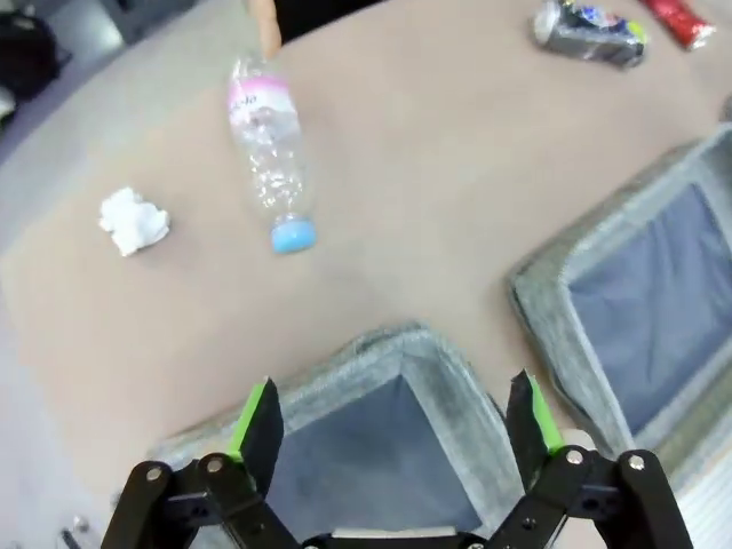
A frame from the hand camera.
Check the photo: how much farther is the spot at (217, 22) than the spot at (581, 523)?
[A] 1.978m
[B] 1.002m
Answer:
B
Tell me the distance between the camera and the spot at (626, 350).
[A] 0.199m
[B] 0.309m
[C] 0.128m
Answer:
B
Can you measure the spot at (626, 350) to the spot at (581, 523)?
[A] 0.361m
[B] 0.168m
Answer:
B
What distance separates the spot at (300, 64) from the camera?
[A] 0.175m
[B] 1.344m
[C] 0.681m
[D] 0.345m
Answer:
D
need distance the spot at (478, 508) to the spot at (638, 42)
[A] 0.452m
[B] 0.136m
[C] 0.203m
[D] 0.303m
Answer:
A
